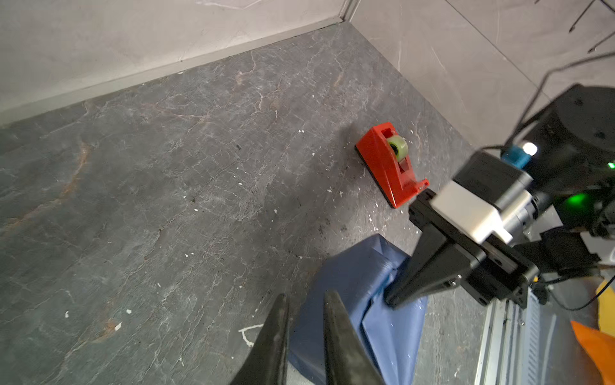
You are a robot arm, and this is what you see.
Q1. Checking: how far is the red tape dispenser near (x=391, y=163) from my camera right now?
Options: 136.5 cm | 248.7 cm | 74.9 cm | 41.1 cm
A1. 41.1 cm

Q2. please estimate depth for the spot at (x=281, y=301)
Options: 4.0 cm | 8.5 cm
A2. 8.5 cm

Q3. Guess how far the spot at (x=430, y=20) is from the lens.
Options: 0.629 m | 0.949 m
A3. 0.629 m

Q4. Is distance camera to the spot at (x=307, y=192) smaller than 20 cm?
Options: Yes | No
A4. No

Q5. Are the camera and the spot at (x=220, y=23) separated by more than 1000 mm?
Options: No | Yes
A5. No

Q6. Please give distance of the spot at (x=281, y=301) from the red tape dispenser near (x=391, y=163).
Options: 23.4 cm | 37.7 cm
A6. 37.7 cm

